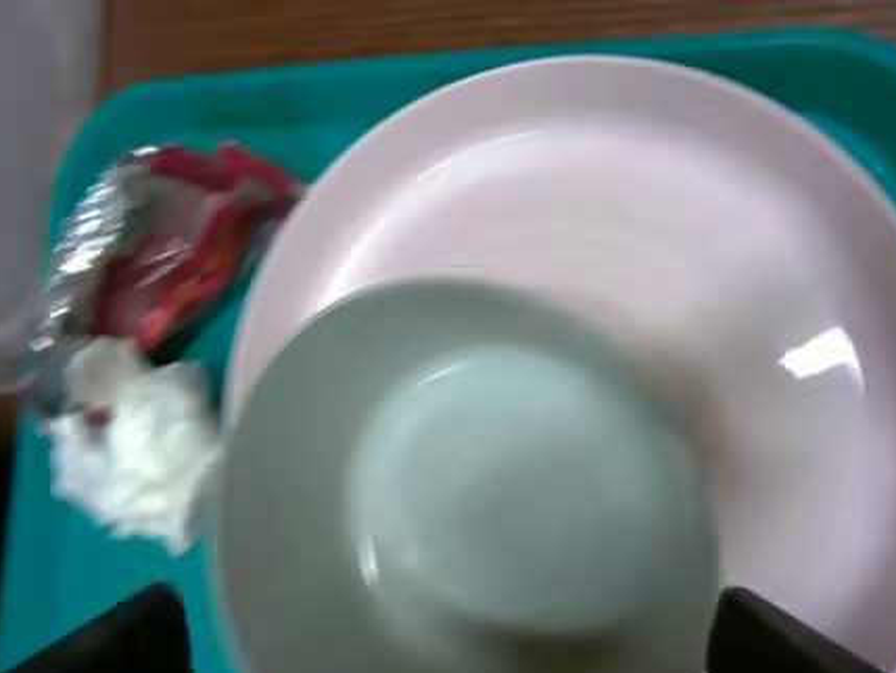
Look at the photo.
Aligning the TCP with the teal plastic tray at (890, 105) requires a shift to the right.
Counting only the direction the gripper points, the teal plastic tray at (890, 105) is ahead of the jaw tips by 9.2 cm.
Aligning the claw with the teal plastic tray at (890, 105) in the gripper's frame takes 10.0 cm right and 6.3 cm up.
